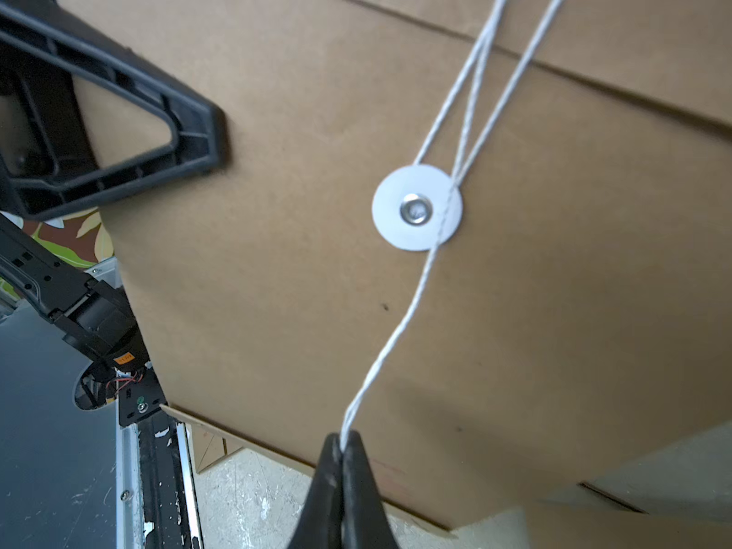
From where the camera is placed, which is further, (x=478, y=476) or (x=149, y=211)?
(x=478, y=476)

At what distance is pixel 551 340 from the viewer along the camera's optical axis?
0.099 m

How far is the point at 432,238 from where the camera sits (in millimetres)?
88

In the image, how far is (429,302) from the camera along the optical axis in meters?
0.103

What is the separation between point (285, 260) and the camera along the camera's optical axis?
0.108 meters

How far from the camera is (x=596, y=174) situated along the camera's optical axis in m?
0.072

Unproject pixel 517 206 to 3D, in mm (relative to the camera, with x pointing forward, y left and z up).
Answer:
(79, -37, 16)

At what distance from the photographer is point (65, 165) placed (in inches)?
3.71

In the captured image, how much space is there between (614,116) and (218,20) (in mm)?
90

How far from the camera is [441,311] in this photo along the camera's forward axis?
0.104 meters

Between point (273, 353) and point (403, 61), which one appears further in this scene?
point (273, 353)

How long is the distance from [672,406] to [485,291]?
66 millimetres

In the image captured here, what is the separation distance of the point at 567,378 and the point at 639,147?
68 mm

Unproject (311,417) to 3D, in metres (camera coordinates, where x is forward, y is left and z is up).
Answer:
(0.173, 0.031, -0.076)

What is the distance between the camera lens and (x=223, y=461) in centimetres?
37.3

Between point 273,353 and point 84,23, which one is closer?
point 84,23

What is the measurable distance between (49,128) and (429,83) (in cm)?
11.6
